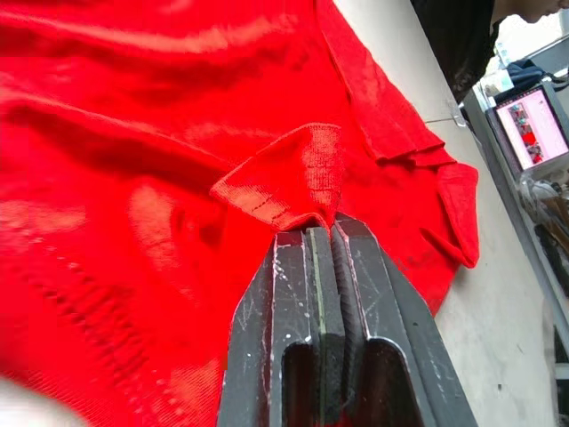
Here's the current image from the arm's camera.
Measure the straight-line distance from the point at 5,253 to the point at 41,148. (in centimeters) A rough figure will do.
3 centimeters
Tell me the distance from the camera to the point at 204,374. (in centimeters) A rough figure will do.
10 centimeters
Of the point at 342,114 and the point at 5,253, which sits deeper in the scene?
the point at 342,114
